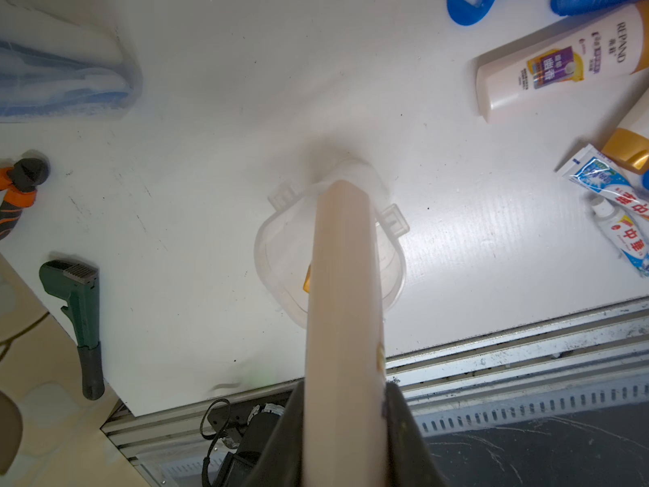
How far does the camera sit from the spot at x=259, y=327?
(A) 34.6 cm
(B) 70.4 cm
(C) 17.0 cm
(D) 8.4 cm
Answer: (A)
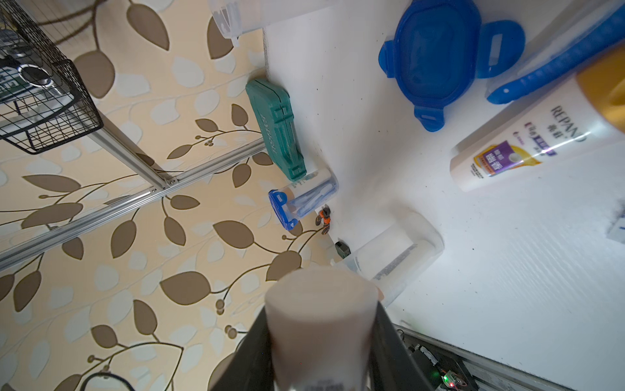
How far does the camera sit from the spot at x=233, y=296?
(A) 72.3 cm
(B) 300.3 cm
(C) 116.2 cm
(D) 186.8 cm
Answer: (A)
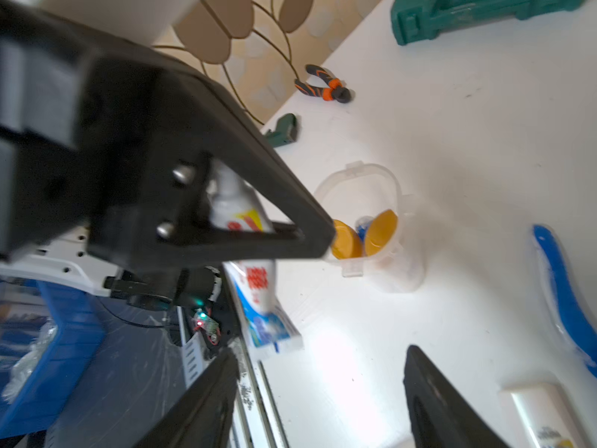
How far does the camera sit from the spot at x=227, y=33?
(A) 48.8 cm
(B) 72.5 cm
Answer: (A)
